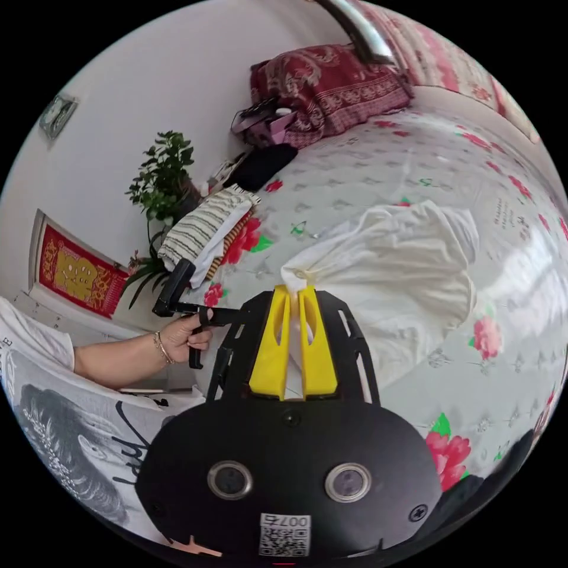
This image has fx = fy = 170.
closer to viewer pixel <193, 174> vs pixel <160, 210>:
pixel <160, 210>
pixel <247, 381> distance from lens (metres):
0.06
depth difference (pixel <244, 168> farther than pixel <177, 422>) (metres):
0.65
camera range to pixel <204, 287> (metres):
0.53
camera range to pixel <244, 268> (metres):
0.48
